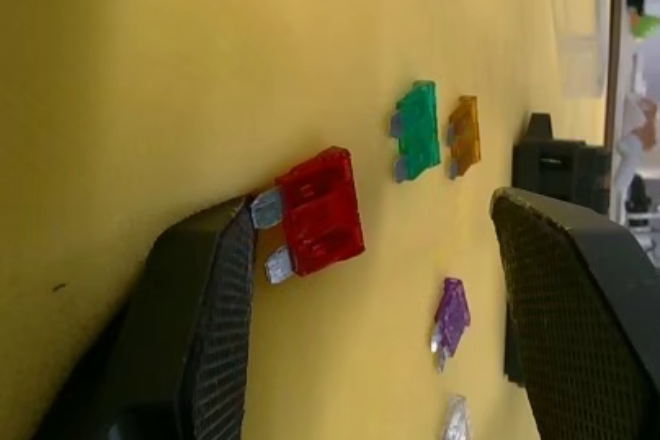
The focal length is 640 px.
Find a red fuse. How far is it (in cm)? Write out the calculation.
Location: (317, 213)
Opposite edges: (296, 167), (322, 267)
Size in the image = sqrt((322 - 296)**2 + (267 - 167)**2) = 103 px
Physical size ~ 1.7 cm
Distance from the camera = focal length * physical size / size in the image = 640 * 1.7 / 103 = 10.6 cm
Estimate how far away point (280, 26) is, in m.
0.096
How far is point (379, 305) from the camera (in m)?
0.134
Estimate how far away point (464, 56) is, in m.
0.182
